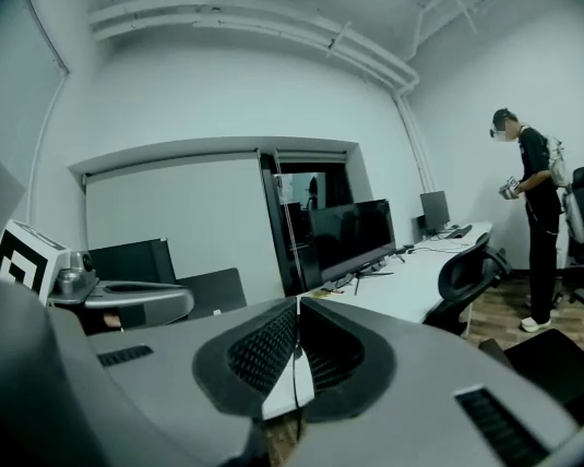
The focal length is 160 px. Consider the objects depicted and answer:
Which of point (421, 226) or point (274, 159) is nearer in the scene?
point (274, 159)

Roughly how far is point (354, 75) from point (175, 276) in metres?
2.42

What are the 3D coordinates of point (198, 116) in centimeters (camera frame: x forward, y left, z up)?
(81.9, 60.1, 72.3)

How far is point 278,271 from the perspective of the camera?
1138 millimetres

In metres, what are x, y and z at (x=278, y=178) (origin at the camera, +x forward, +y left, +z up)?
(1.242, 0.104, 0.429)

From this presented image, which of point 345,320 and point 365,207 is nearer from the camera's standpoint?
point 345,320

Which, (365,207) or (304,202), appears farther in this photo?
(304,202)

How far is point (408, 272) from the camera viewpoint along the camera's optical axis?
834 mm

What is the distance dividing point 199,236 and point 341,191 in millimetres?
1267

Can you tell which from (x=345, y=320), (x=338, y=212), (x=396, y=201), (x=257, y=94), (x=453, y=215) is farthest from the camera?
(x=453, y=215)

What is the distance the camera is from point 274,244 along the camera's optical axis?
115.1 cm

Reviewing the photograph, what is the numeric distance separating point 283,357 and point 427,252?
1.41 meters

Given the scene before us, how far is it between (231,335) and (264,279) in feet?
3.55

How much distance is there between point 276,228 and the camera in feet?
3.93

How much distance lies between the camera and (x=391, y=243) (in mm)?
987

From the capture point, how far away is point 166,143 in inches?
30.36

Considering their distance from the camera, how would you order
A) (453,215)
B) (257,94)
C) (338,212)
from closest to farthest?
(338,212), (257,94), (453,215)

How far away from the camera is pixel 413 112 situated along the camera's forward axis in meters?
1.58

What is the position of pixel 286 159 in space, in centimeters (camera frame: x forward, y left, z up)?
(122.1, 4.6, 57.7)

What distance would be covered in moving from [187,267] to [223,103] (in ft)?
3.60

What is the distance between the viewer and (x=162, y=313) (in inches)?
4.38

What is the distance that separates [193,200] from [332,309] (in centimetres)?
111.4

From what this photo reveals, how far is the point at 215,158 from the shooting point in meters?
1.01
